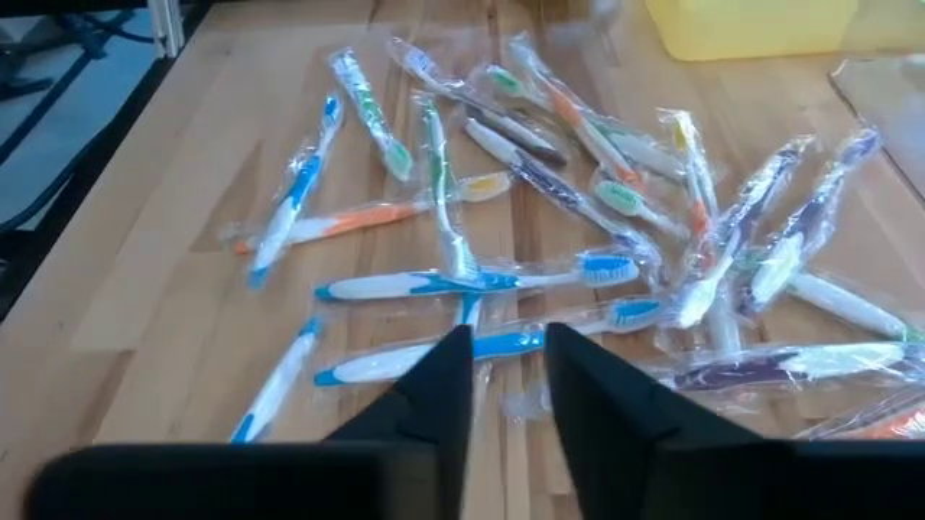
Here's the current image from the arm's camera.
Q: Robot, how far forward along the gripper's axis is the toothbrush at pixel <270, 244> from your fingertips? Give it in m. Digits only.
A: 0.174
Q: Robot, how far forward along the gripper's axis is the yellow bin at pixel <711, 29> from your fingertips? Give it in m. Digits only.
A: 0.308
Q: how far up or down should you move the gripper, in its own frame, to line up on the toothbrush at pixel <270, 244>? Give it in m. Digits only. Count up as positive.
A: -0.036
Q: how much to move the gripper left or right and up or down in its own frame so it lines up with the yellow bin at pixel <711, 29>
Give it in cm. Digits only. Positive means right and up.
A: 17.5, 9.6
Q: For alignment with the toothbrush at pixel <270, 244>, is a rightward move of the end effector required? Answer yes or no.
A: No
